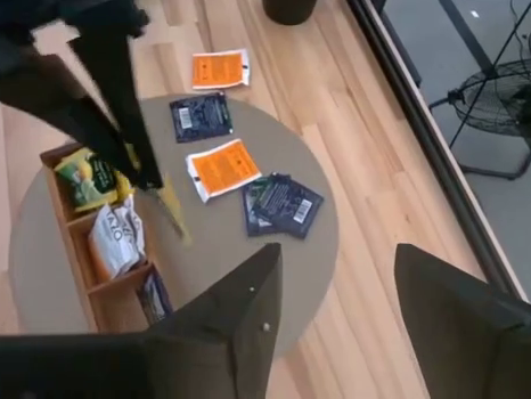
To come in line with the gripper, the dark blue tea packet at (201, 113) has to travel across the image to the right.
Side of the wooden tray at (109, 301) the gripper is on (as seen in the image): right
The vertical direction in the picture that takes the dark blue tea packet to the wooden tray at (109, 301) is down.
